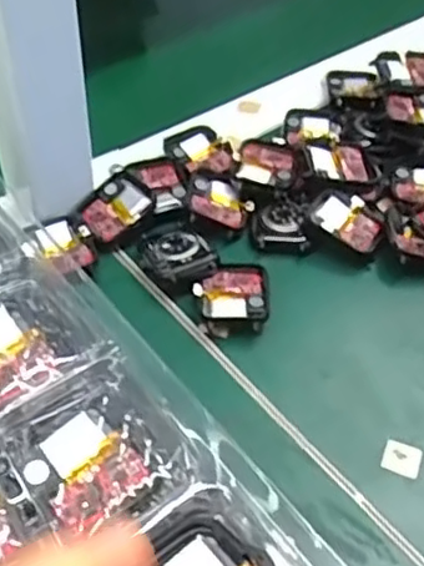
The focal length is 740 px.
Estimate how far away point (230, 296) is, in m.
0.384
